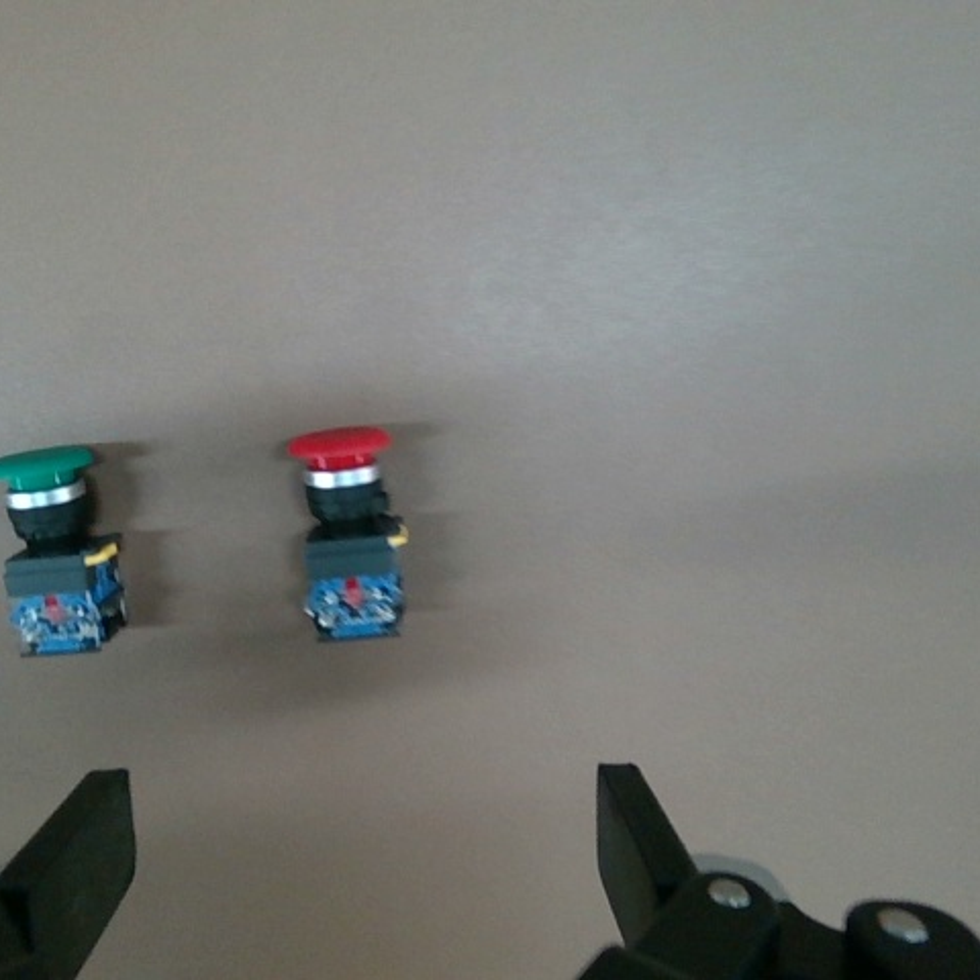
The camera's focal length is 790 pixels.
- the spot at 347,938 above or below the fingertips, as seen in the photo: below
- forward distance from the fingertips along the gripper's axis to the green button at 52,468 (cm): 14
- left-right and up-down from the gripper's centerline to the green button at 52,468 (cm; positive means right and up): (-13, 5)
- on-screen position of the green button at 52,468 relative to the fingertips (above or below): above
